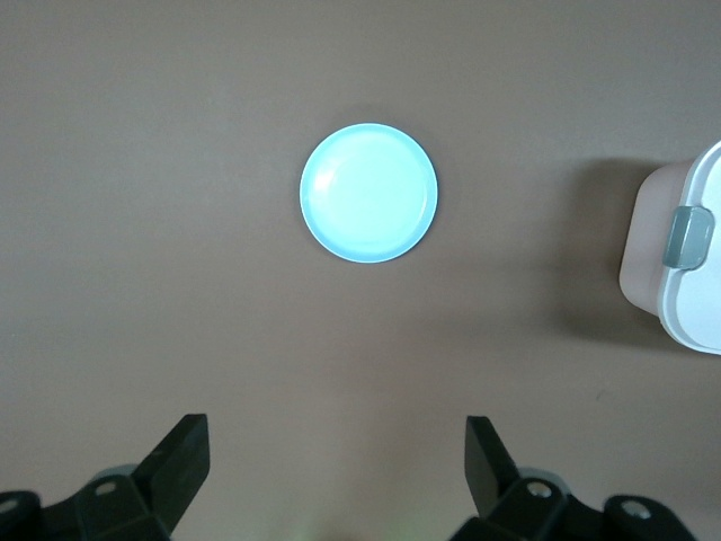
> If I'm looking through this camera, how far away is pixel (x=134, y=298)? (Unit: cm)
63.8 centimetres
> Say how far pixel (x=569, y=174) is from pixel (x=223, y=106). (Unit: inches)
19.0 inches
